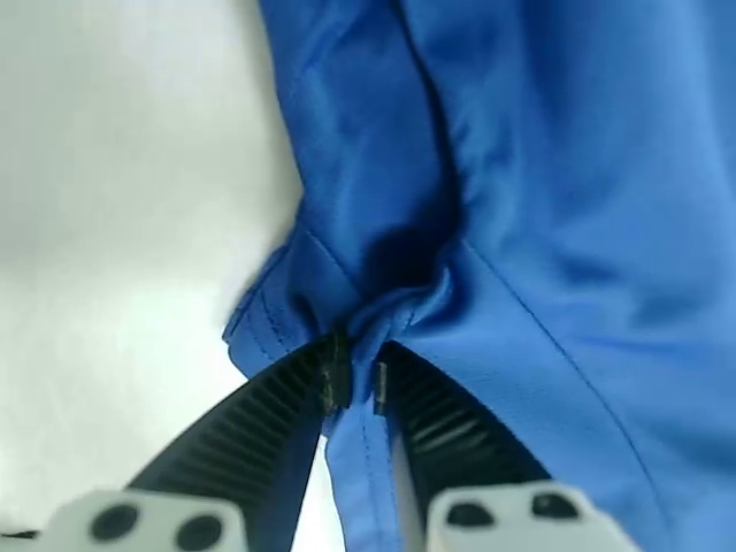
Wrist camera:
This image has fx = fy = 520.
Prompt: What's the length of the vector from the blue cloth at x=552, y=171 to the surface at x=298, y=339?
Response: 0.075 meters

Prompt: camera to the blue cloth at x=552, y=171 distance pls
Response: 0.123 meters

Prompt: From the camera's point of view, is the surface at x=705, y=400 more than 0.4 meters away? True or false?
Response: False

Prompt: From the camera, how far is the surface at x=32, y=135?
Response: 0.118 meters

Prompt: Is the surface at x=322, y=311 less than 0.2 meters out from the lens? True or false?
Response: True

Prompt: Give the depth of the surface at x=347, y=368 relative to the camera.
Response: 0.126 meters

